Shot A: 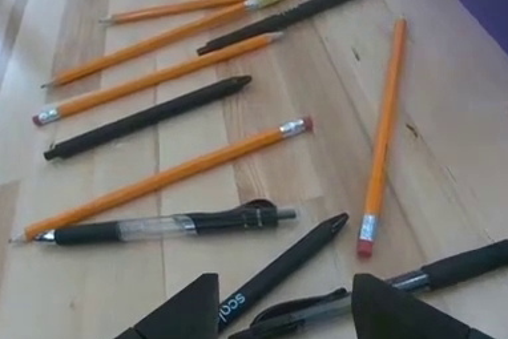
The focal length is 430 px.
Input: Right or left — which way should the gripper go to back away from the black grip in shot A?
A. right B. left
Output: B
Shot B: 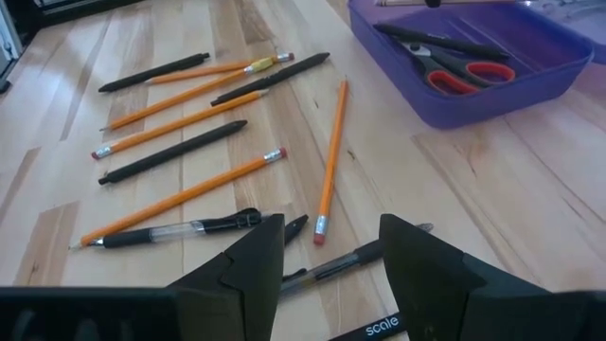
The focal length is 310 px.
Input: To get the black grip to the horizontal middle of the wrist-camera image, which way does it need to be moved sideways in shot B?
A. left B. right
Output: B
